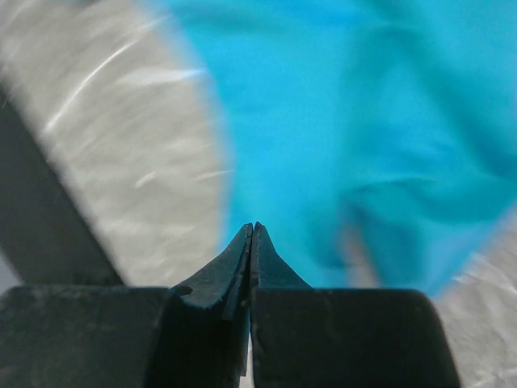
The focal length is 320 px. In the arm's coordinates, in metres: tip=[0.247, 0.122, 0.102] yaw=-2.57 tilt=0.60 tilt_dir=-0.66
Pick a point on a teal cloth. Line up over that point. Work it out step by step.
Teal cloth: pixel (368, 109)
Going straight down, the gripper lands at: (287, 179)
Offset right in the picture ≈ 0.053 m
Offset up in the picture ≈ 0.051 m
Picture right, in the arm's axes = (cos(yaw), sin(yaw)) = (cos(-2.57), sin(-2.57)) = (-0.841, -0.541)
Picture up, in the arm's axes = (-sin(yaw), cos(yaw)) = (0.541, -0.841)
Move = offset right × picture right + offset up × picture up = 0.053 × (-0.841, -0.541) + 0.051 × (0.541, -0.841) = (-0.017, -0.072) m
New position = tip + move = (0.247, 0.122) + (-0.017, -0.072) = (0.230, 0.050) m
Length of the move = √((-0.017)² + (-0.072)²) = 0.074 m
Lined up before the move (within 0.02 m)? 0.074 ≥ 0.02, so no
